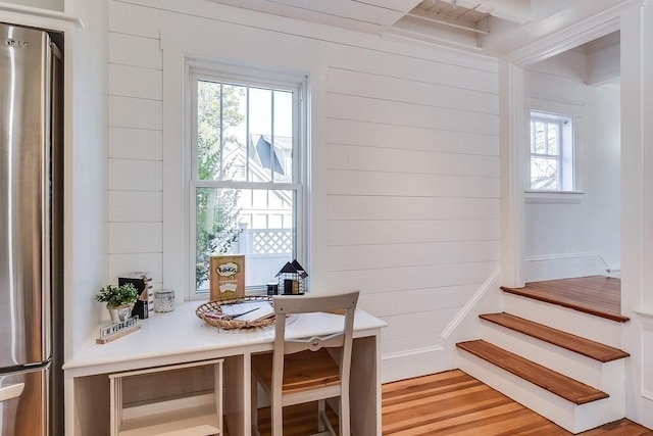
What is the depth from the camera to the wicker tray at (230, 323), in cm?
178.9
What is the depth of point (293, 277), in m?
2.250
